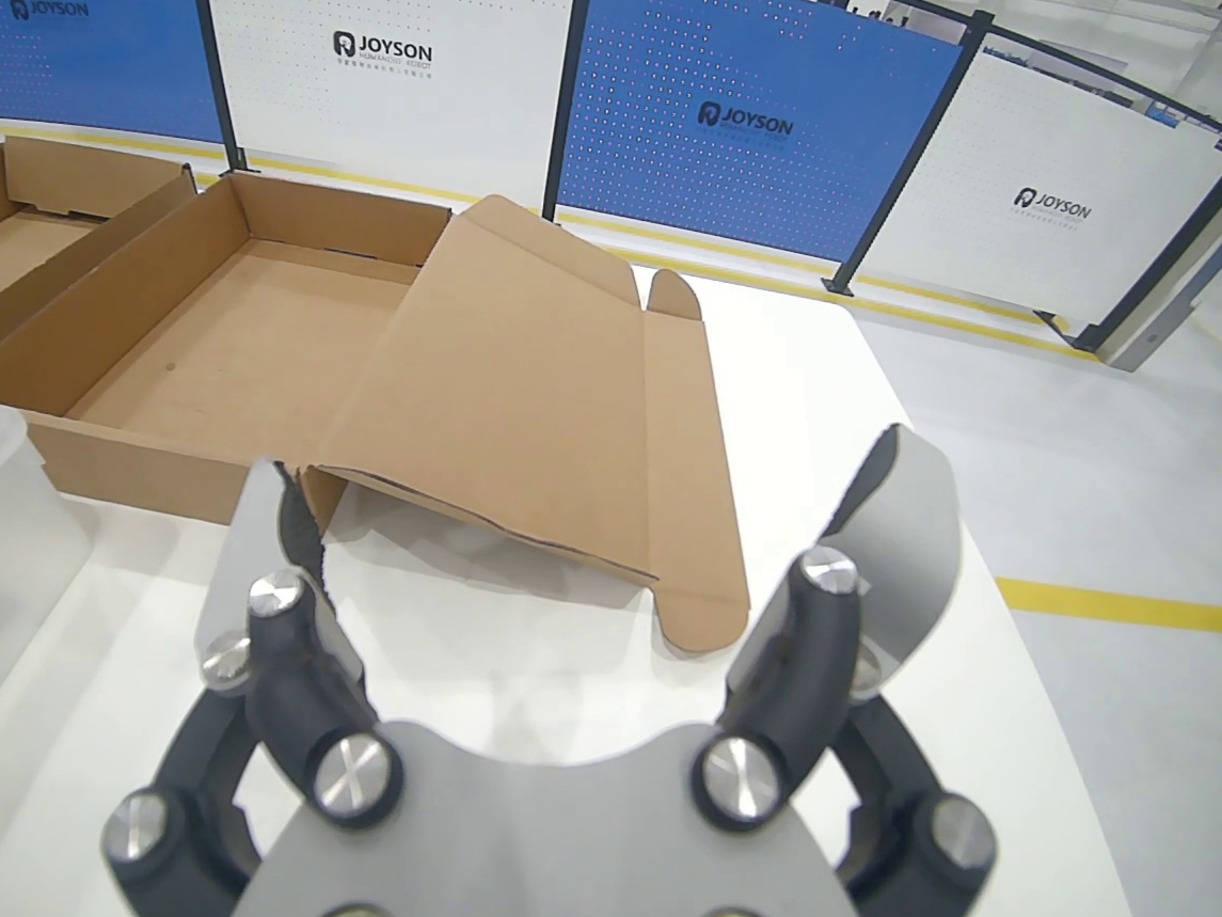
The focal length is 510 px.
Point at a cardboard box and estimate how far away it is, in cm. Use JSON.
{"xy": [503, 385], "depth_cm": 34.6}
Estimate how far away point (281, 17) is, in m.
1.932
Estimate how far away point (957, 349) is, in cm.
224.5
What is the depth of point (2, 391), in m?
0.283
